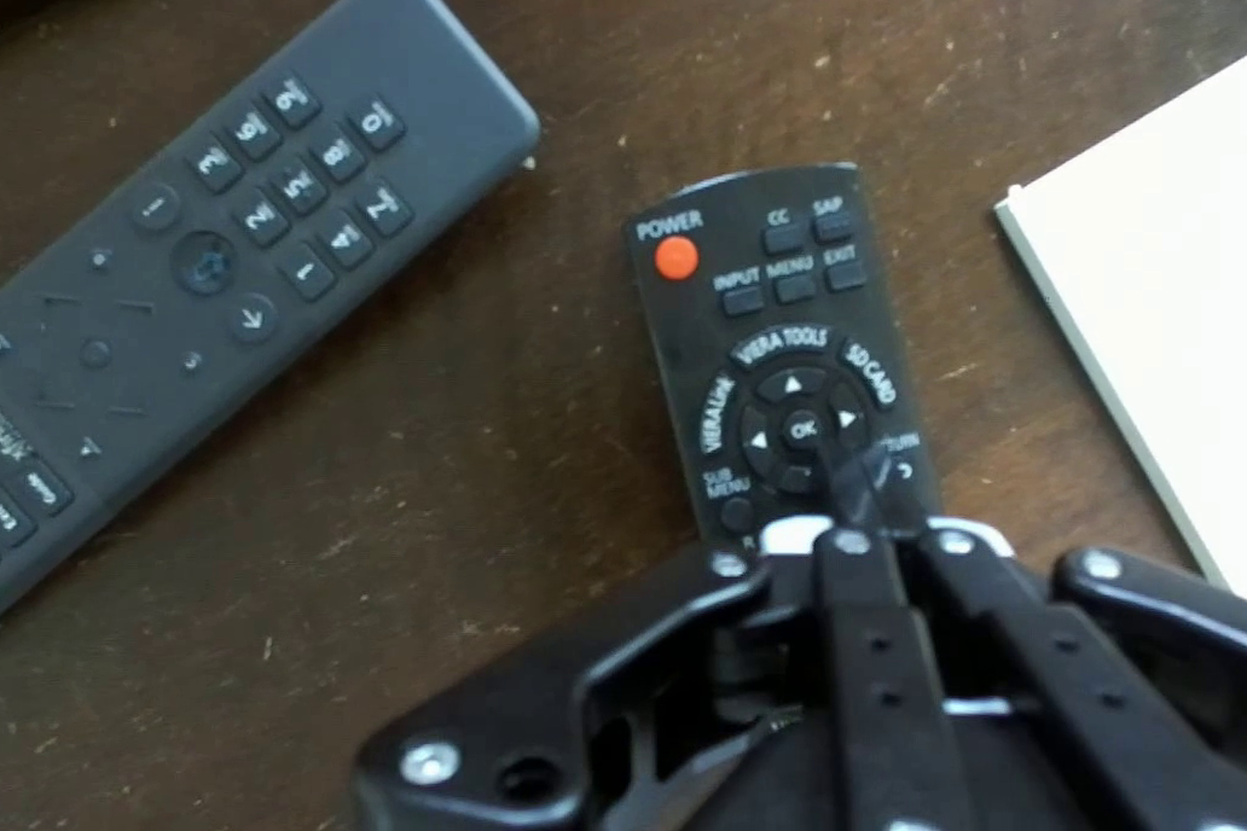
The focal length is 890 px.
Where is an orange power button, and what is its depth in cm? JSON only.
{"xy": [676, 255], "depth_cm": 17.1}
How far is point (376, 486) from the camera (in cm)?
19.0
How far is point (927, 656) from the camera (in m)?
0.095
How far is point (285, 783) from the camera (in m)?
0.186
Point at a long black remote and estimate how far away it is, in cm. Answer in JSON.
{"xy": [172, 303], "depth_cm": 16.6}
